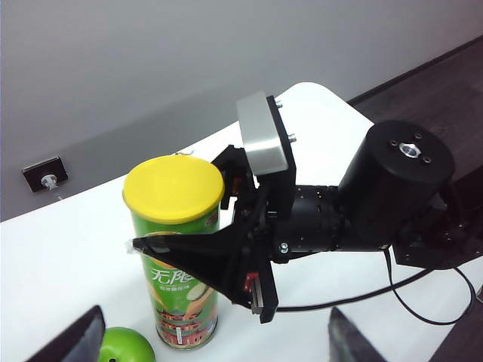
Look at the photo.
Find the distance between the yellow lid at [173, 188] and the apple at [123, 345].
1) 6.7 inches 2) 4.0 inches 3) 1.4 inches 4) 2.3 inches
1)
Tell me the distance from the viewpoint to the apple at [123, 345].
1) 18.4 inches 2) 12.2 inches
2)
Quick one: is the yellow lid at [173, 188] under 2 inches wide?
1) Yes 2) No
2)
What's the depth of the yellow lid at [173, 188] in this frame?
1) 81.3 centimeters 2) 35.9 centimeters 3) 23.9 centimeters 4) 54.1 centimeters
3)
